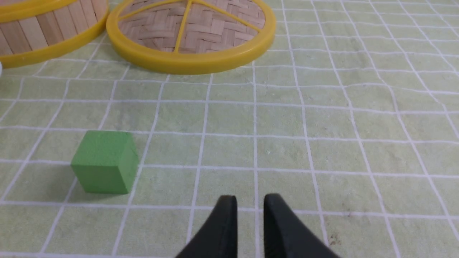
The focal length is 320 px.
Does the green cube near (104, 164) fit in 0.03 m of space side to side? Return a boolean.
False

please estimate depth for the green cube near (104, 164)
23.3 cm

